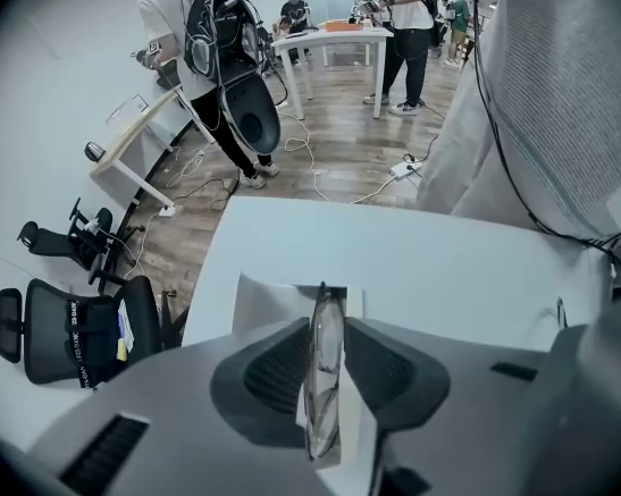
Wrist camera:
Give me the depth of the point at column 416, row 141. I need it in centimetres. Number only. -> 110.8
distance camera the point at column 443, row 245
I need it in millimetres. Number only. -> 138
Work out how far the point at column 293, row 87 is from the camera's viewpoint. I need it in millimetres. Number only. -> 1145
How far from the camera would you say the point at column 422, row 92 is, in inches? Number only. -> 52.7
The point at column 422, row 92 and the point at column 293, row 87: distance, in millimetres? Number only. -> 1624
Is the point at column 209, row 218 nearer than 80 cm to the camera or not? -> No
